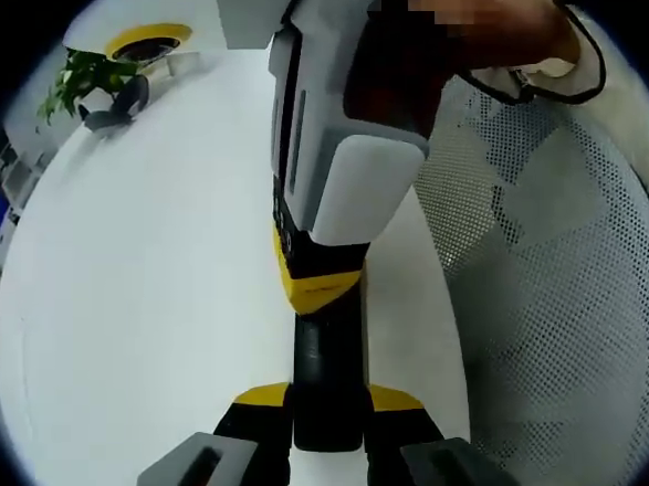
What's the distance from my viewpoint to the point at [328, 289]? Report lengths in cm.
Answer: Approximately 8.7cm.
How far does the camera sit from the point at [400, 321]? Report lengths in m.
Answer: Looks like 0.137m.
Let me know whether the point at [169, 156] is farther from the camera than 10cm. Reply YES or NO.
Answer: YES
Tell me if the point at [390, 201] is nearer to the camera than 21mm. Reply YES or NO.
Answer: NO
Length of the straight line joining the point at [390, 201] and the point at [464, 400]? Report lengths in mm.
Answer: Roughly 150mm in a straight line.
